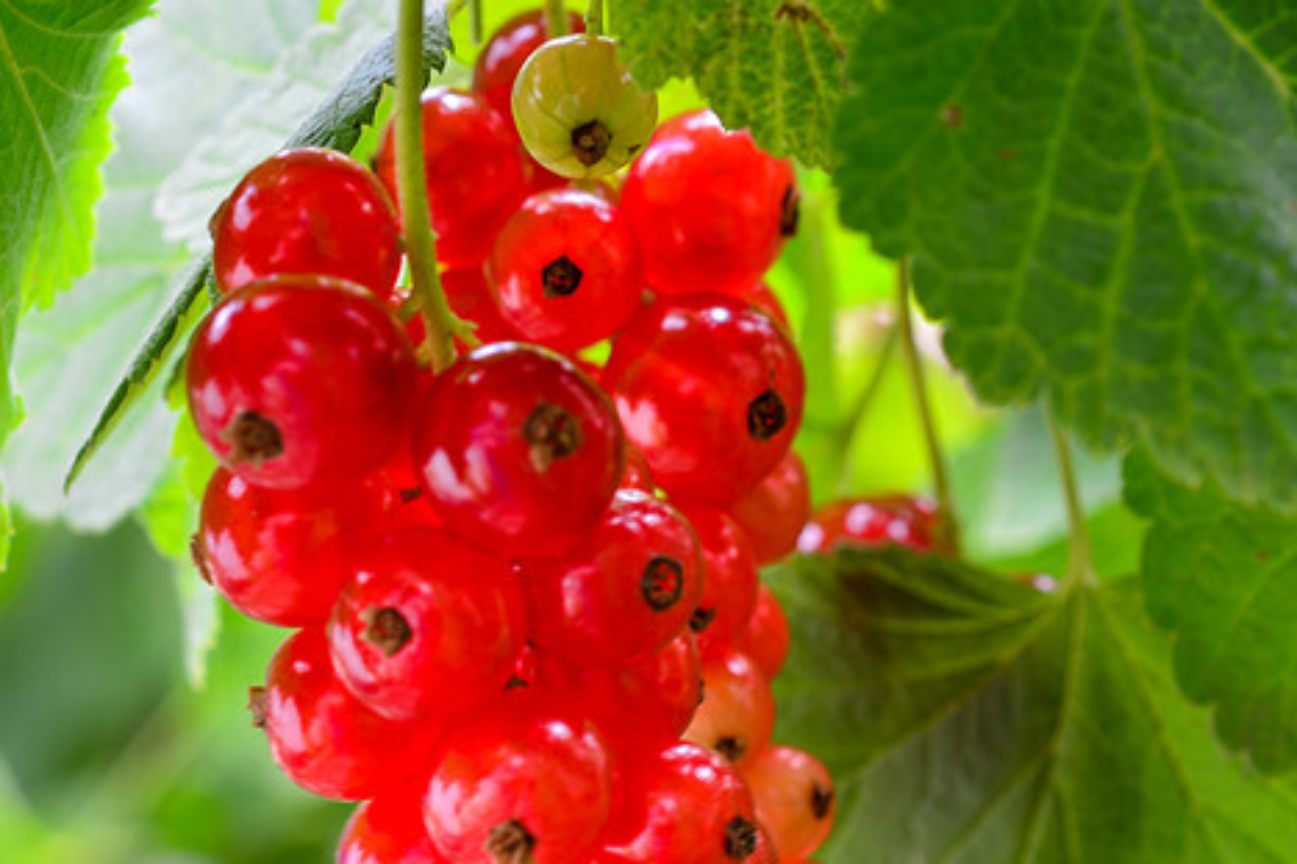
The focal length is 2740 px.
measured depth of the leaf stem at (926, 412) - 14.2 cm.
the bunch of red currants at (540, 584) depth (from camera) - 10.8 cm.
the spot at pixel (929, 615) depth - 14.0 cm.
